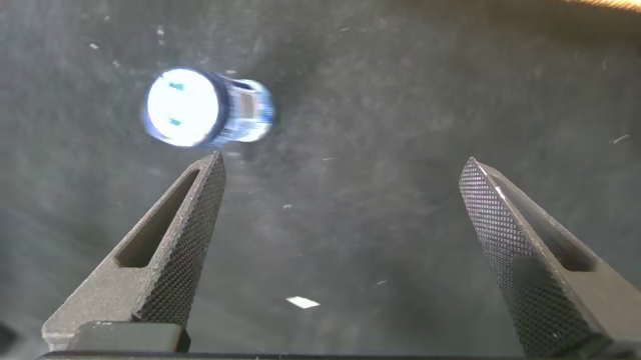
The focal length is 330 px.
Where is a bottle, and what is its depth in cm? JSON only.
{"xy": [207, 109], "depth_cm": 18.9}
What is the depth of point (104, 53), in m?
0.29
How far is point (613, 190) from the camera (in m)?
0.21
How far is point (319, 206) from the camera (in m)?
0.26
